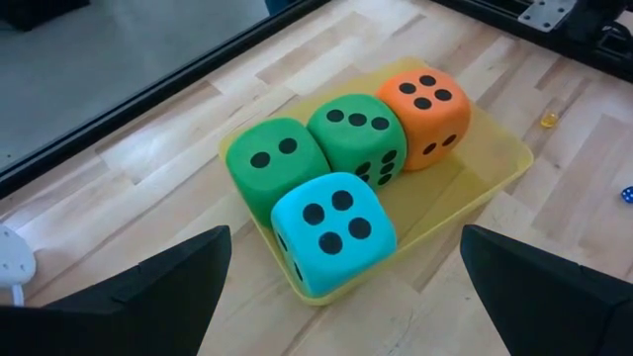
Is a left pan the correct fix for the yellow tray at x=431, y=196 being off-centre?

no

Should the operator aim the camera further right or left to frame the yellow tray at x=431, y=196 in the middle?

right

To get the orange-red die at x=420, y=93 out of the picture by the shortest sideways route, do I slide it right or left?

right

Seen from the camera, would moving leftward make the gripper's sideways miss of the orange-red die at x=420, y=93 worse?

yes

